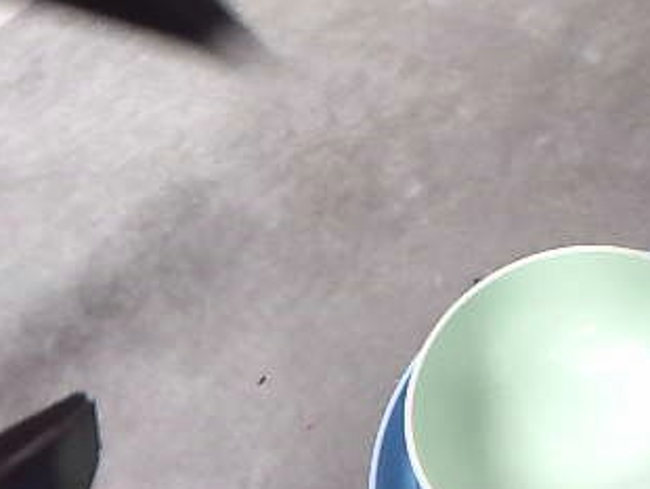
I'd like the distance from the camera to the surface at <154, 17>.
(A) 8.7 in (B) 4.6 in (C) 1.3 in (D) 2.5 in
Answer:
A
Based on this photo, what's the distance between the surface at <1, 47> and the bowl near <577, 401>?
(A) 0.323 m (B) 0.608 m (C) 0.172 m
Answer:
B
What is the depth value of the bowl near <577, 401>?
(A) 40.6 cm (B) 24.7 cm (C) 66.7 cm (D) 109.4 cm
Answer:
A
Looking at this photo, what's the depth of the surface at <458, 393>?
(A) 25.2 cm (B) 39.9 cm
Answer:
B
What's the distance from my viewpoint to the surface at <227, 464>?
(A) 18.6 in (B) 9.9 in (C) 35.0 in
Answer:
A
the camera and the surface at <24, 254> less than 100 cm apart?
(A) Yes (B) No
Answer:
A
